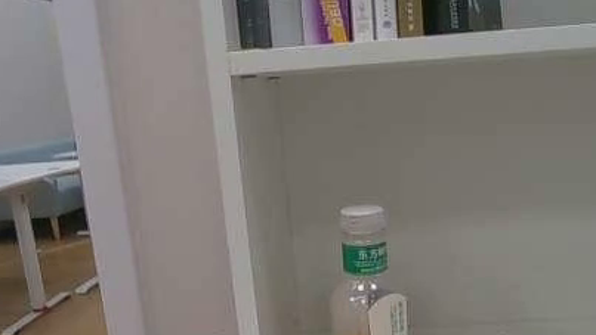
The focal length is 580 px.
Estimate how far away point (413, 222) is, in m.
0.724
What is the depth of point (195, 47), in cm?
69.7
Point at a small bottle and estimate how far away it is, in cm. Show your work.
Pixel: (368, 332)
Edge pixels: (331, 302), (404, 300)
Apparent size = sqrt((404 - 331)^2 + (302 - 300)^2) = 73 px
True size: about 6.7 cm
Depth = focal length * true size / apparent size = 580 * 6.7 / 73 = 53.2 cm
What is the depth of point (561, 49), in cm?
45.2
